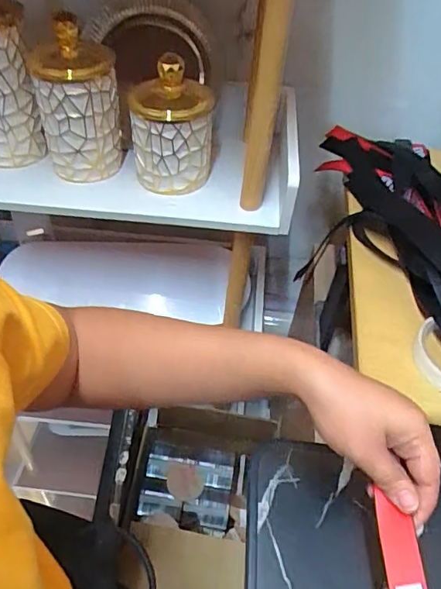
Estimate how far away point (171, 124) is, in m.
0.585
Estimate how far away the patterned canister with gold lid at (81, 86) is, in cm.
64.4
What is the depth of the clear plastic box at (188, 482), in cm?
99.4
